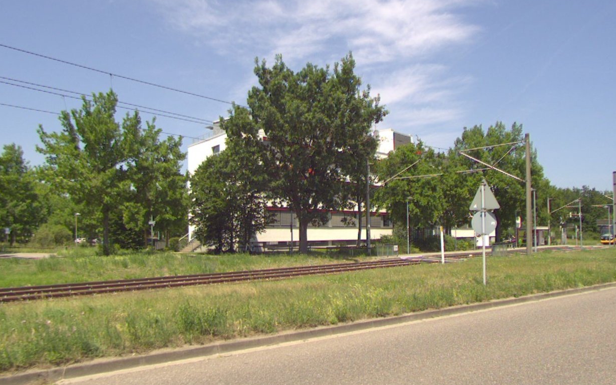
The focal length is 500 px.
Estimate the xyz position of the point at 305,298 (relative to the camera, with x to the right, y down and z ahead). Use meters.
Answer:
(-0.06, 1.95, 9.38)

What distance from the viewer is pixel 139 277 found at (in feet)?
66.1

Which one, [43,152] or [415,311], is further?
[43,152]

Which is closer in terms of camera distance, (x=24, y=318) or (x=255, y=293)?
(x=24, y=318)

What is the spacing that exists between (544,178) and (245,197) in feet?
137

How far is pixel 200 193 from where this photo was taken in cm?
3875

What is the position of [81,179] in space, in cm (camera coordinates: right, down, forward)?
(-1336, -72, 2866)

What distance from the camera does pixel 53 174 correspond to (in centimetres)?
2697

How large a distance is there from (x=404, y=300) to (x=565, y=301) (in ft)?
15.5

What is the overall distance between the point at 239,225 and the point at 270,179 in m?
8.96

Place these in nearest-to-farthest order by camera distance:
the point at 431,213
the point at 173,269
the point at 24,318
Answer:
the point at 24,318, the point at 173,269, the point at 431,213

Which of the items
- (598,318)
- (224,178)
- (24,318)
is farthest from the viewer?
(224,178)

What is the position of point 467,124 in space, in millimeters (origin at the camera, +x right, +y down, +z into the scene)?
(21004, -8560, 68339)

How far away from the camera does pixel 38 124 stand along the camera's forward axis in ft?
109

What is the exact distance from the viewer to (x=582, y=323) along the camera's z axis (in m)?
8.65

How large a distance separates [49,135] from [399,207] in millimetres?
29361

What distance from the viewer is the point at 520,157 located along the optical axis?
6363 centimetres

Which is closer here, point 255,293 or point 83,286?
point 255,293

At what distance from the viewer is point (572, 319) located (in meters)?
9.08

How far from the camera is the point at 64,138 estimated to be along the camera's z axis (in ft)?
109

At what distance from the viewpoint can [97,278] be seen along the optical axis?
1914 centimetres

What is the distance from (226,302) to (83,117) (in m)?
27.5

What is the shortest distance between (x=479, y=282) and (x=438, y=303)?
162 inches
